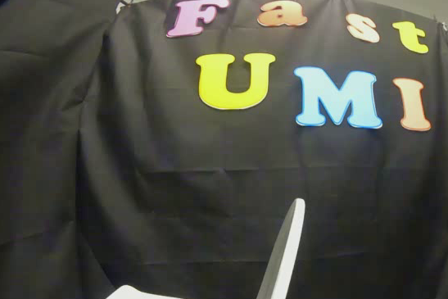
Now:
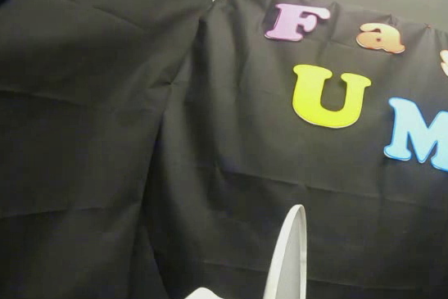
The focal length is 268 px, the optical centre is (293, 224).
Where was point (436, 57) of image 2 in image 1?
[343, 22]
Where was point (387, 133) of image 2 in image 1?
[298, 103]
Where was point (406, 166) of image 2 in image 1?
[323, 131]
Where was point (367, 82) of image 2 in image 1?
[271, 58]
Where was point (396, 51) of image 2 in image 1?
[299, 23]
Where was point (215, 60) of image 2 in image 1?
[120, 68]
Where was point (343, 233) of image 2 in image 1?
[272, 210]
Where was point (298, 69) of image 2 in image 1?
[201, 60]
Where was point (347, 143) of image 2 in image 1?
[259, 121]
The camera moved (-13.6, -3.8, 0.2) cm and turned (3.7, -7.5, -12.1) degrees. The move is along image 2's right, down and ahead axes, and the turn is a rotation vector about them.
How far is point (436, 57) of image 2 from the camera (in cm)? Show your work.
Same point in image 1: (343, 22)
Lens distortion: too large to triangulate
Depth by eye ~ 99.1 cm
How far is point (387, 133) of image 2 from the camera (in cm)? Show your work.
Same point in image 1: (298, 103)
Lens distortion: too large to triangulate
Depth by eye ~ 102.3 cm
